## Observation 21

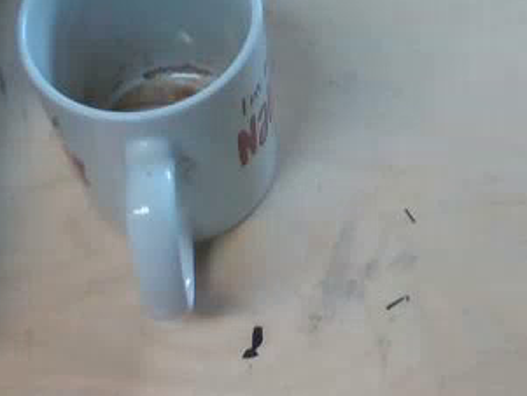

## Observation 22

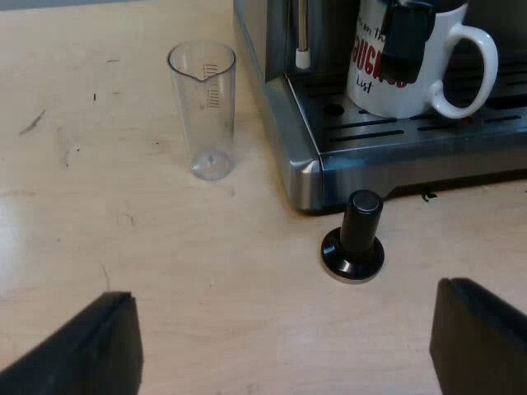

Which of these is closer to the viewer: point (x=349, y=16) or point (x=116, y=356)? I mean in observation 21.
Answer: point (x=116, y=356)
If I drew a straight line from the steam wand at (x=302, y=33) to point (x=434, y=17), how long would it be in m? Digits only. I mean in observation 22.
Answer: 0.156
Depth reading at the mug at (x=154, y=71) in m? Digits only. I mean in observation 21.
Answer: 0.431
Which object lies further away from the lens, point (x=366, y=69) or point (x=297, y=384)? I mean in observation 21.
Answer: point (x=366, y=69)
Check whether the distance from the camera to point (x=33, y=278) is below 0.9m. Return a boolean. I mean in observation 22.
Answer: true
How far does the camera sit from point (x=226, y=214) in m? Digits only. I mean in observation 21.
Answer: 0.410
